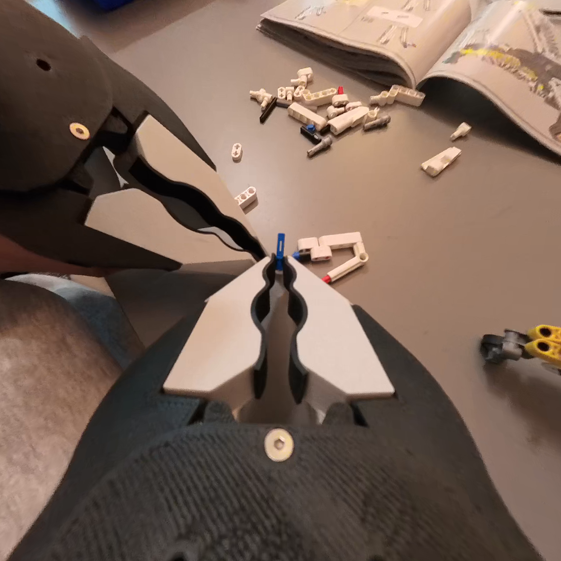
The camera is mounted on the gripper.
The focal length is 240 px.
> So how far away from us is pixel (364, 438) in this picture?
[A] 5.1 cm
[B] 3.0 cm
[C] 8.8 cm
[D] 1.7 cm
[A] 5.1 cm
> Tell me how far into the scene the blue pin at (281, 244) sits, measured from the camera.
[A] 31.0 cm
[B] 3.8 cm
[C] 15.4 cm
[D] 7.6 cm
[C] 15.4 cm
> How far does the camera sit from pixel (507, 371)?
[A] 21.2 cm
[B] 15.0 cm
[B] 15.0 cm
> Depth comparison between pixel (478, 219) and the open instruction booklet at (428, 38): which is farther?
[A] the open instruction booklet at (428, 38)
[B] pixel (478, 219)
[A] the open instruction booklet at (428, 38)
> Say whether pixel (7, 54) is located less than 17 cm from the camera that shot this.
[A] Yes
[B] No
[A] Yes
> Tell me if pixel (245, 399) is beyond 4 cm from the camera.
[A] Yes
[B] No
[A] Yes
